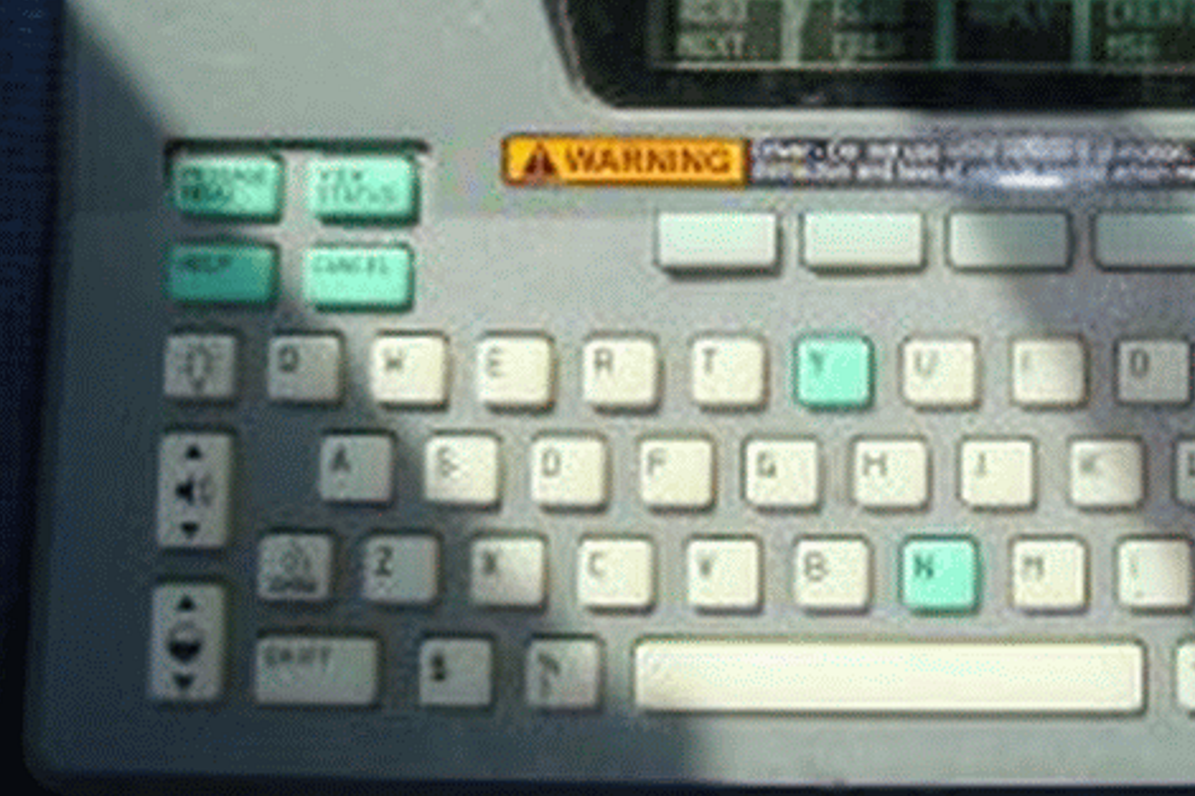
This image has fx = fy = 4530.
<question>camera to the function key row seen at (1008, 240) distance pls</question>
<answer>approximately 0.703 metres</answer>
<question>camera to the shift key seen at (314, 670) distance pls</question>
<answer>approximately 0.691 metres</answer>
<question>camera to the keyboard distance pls</question>
<answer>approximately 0.696 metres</answer>
<question>camera to the gray plastic housing distance pls</question>
<answer>approximately 0.708 metres</answer>
<question>camera to point (385, 545) distance pls</question>
<answer>approximately 0.693 metres</answer>
<question>camera to point (781, 113) distance pls</question>
<answer>approximately 0.711 metres</answer>
<question>Looking at this photo, what's the depth of point (944, 62)?</question>
<answer>approximately 0.717 metres</answer>
